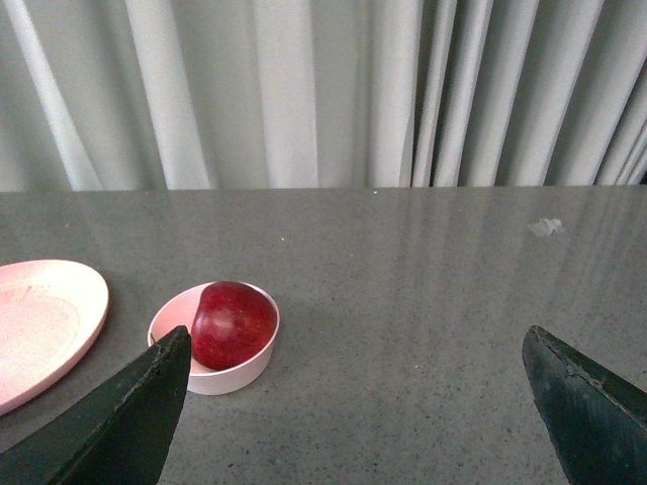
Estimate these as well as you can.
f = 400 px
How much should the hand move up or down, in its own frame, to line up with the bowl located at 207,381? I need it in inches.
8.0in down
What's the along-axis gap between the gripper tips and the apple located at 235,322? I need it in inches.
~7.6in
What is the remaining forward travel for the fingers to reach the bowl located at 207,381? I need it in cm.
~16.4cm
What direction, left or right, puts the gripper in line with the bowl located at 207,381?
Left
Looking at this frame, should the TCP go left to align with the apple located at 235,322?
Yes
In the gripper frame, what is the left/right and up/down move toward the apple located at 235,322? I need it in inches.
3.4in to the left, 6.4in down
